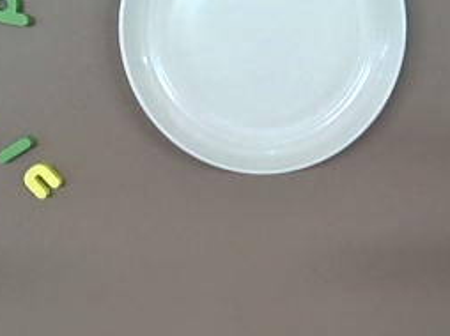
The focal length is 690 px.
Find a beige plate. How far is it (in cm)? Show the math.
Position in the image: (264, 25)
Opposite edges: (119, 26), (406, 26)
Span in the image = 406 − 119 = 287 px
Physical span ≈ 19.8 cm
Depth = focal length × physical span ÷ span in the image = 690 × 19.8 ÷ 287 = 47.6 cm
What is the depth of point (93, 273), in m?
0.559
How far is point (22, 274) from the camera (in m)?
0.560
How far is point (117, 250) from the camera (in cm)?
55.2
